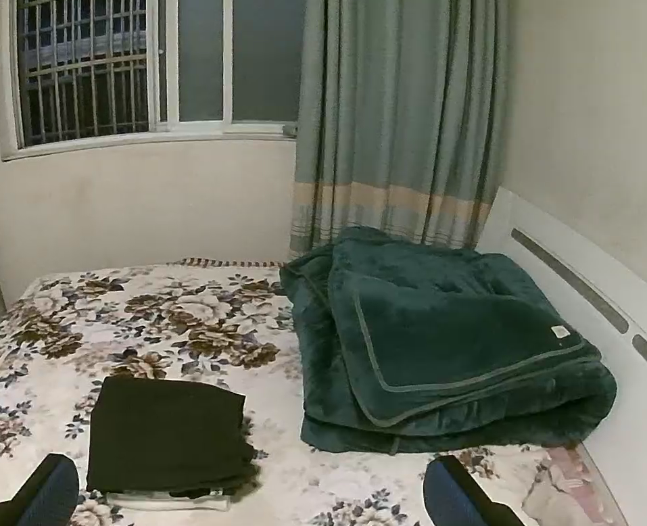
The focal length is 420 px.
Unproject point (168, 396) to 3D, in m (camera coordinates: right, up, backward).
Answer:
(-0.336, -0.286, -0.860)

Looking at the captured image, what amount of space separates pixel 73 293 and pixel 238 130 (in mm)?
927

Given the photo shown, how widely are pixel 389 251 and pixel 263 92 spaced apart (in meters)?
0.88

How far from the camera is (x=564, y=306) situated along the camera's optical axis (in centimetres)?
127.9

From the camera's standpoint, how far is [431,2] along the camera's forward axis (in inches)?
57.46

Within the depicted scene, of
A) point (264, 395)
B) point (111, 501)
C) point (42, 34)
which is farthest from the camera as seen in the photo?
point (42, 34)

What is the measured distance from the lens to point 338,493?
0.81 meters

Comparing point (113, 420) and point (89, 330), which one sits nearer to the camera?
point (113, 420)

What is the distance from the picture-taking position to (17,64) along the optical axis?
1523mm

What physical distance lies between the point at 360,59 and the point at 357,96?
15.7 centimetres

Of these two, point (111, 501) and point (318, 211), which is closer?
point (111, 501)

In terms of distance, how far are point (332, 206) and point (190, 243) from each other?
632mm

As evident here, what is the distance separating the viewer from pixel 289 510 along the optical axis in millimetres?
754

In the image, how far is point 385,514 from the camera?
76.9 centimetres

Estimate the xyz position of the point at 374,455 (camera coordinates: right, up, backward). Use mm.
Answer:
(126, -430, -909)

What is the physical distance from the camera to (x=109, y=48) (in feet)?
5.32

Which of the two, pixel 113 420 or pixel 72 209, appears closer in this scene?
pixel 113 420

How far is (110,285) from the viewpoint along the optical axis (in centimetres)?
146.9

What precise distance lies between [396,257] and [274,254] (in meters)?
0.63

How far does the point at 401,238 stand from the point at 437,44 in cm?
84.8

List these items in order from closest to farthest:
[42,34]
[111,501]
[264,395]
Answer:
[111,501] → [264,395] → [42,34]

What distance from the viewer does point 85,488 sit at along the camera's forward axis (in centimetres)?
70.7

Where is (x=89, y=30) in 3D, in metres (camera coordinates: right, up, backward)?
(-0.997, 1.138, -1.565)
